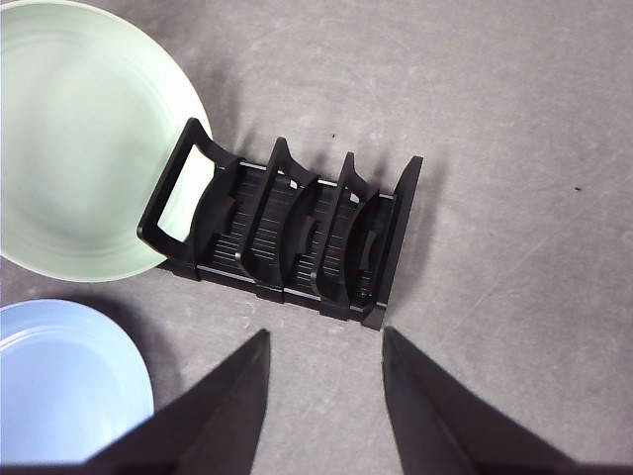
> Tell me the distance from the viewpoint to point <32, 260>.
around 11.6in
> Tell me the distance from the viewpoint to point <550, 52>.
around 17.8in
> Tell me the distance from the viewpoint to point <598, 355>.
around 13.5in
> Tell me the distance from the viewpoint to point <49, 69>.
around 12.8in
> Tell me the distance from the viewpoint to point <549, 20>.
around 18.4in
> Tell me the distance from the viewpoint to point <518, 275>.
around 14.5in
